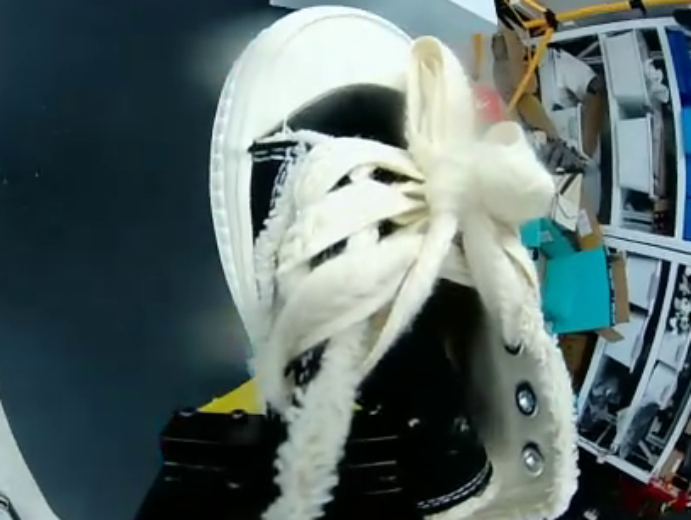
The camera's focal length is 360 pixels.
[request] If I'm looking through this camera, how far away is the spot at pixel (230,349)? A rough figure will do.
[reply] The estimated depth of the spot at pixel (230,349) from the camera is 43 cm.
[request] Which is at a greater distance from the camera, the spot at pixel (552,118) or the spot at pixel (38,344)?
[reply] Between the spot at pixel (552,118) and the spot at pixel (38,344), the greater distance from the camera belongs to the spot at pixel (552,118).
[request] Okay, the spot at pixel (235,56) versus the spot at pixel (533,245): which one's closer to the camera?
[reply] Comparing the spot at pixel (235,56) with the spot at pixel (533,245), the nearer to the camera is the spot at pixel (235,56).
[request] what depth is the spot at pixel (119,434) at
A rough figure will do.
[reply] The spot at pixel (119,434) appears at a camera distance of 37 cm.
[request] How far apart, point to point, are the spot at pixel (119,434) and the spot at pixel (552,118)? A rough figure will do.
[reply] The distance of the spot at pixel (119,434) from the spot at pixel (552,118) is about 243 cm.
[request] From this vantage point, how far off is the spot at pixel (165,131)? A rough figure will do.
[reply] Looking through the camera, the spot at pixel (165,131) is about 34 cm away.
